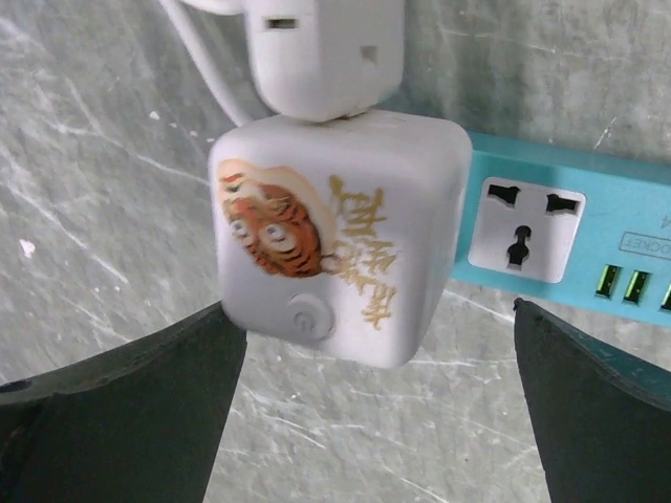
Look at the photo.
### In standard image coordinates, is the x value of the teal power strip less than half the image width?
no

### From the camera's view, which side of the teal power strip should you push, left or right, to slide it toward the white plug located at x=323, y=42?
right

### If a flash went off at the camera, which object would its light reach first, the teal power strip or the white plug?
the white plug

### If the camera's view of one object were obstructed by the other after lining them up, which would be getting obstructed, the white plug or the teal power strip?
the teal power strip

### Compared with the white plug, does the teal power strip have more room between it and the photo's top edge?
yes

